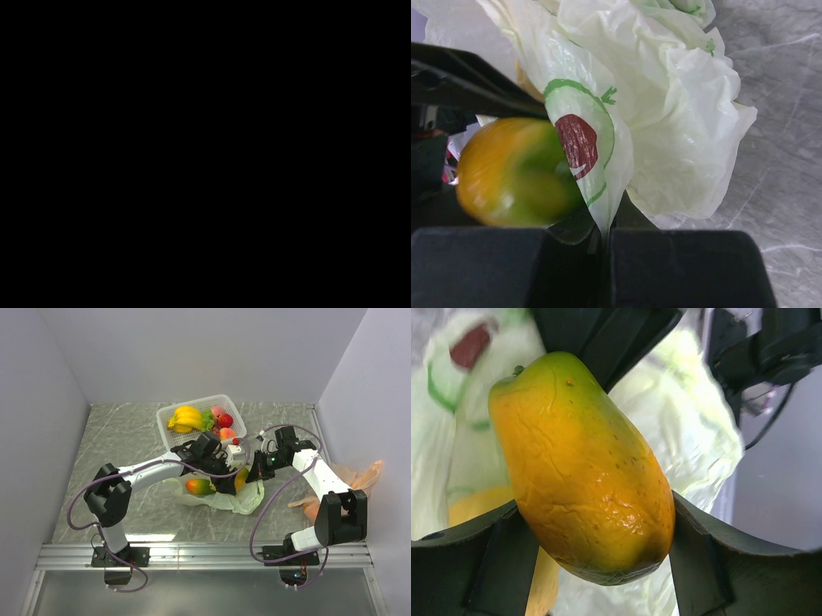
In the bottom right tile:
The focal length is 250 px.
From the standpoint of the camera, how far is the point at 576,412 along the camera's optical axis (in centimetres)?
9.1

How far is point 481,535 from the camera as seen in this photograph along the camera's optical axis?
0.079 metres

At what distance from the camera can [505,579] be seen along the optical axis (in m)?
0.094

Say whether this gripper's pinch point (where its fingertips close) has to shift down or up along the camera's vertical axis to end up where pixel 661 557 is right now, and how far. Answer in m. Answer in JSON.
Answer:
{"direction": "down", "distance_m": 0.020}

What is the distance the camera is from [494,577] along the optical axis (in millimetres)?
85

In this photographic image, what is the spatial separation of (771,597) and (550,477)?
2.76 inches

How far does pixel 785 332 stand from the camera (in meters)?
0.249

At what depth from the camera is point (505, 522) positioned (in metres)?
0.093

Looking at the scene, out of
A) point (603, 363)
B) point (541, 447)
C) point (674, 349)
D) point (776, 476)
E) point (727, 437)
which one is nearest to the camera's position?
point (541, 447)

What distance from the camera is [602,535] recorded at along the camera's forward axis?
0.283ft

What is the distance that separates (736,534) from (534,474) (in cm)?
7.2

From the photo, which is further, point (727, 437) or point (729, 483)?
point (729, 483)

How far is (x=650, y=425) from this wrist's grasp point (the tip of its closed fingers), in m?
0.052

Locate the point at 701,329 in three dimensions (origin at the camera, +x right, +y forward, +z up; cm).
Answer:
(12.6, 36.4, 19.6)

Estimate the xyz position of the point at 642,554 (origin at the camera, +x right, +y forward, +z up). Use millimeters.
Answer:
(10, 93, -34)

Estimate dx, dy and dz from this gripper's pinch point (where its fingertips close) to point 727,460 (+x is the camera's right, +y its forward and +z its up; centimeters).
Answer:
(8.7, 3.1, 2.0)

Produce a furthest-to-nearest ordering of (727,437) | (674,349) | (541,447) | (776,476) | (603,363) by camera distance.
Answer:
1. (776,476)
2. (727,437)
3. (674,349)
4. (603,363)
5. (541,447)

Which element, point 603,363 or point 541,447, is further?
point 603,363

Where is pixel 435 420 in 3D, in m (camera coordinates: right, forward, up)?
(-0.116, 0.160, 0.028)

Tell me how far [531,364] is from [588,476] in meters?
0.052

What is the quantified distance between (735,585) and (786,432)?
0.461 m

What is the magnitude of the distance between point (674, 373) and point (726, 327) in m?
0.292

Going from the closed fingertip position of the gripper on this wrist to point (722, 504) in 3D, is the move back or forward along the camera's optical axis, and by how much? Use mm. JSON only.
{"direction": "forward", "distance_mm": 211}

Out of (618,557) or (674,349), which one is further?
(674,349)

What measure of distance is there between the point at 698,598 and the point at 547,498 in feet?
0.206

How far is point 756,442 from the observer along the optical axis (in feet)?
1.294

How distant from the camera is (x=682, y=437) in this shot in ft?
0.540
